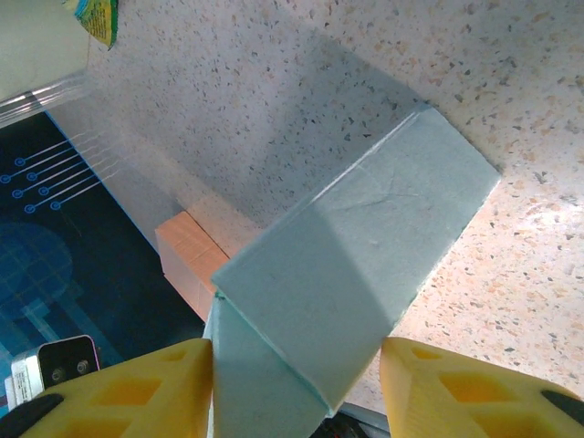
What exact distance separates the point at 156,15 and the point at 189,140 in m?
0.096

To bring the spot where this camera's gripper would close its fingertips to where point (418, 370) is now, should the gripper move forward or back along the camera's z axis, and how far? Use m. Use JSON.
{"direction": "back", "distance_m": 0.023}

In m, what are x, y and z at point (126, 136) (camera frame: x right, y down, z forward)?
(-0.194, -0.100, 0.413)

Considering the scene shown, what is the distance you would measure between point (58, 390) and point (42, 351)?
0.653 ft

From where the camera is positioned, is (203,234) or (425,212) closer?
(425,212)

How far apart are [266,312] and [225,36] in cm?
16.3

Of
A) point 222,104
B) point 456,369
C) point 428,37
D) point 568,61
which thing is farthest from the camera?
point 222,104

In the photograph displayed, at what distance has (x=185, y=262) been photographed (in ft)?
1.262

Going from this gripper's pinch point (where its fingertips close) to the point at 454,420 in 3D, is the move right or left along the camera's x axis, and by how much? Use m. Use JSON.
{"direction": "right", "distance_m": 0.024}

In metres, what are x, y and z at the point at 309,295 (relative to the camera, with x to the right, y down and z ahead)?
(0.004, 0.018, 0.089)

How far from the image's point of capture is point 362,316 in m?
0.092

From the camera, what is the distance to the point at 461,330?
0.628 feet

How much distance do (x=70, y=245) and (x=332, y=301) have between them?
76.6cm

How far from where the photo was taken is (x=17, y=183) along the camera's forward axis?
0.695 meters

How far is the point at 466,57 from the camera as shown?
0.113m

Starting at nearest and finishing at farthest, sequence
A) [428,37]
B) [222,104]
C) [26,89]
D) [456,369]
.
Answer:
[456,369], [428,37], [222,104], [26,89]

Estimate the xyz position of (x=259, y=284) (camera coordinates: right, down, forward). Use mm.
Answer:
(-8, 15, 86)

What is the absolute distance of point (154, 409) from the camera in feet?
0.193

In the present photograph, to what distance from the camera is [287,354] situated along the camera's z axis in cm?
8.2

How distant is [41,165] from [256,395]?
0.831m

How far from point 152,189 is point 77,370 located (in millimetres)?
275

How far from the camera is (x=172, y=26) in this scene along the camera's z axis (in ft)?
0.718

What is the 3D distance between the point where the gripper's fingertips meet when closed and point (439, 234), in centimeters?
5.5

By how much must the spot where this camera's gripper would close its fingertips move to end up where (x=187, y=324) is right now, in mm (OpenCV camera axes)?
(-227, 183, 668)

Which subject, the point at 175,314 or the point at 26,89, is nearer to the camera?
the point at 26,89

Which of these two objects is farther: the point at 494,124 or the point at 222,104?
the point at 222,104

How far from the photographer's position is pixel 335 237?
9.6 centimetres
